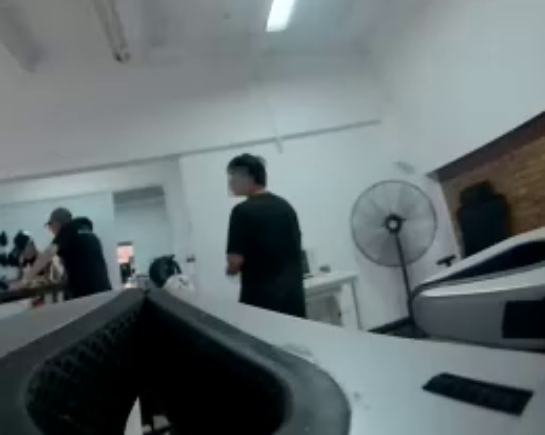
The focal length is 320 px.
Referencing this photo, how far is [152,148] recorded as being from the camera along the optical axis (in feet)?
10.26

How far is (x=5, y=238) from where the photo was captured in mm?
4131

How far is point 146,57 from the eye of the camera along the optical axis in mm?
3150

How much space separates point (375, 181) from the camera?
142.74 inches

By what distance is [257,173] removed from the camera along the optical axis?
1.93 metres

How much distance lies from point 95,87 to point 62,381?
378.6cm

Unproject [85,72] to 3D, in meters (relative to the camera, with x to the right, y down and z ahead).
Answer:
(-2.092, -1.657, 2.963)

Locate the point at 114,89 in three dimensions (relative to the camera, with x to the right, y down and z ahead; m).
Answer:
(-1.705, -1.419, 3.051)

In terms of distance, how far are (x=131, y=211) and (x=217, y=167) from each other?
2.44 metres

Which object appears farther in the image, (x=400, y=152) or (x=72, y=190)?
(x=72, y=190)

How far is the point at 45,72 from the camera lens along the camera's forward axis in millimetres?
2820

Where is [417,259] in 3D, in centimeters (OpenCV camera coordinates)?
(138.4, 42.6, 325.5)

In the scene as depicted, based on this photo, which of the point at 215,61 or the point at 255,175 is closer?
the point at 255,175

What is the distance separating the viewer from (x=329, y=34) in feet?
12.24

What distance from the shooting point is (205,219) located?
10.744 feet

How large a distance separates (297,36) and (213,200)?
2.24m

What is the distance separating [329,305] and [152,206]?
3219 mm

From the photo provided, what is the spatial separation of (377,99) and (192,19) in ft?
7.67

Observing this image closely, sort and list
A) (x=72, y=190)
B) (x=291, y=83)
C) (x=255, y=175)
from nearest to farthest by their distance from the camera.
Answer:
(x=255, y=175), (x=291, y=83), (x=72, y=190)

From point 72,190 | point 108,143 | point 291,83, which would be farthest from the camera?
point 72,190

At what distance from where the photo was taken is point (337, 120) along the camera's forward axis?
361.7 cm

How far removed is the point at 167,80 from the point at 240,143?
3.636ft

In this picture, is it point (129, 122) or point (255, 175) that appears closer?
point (255, 175)
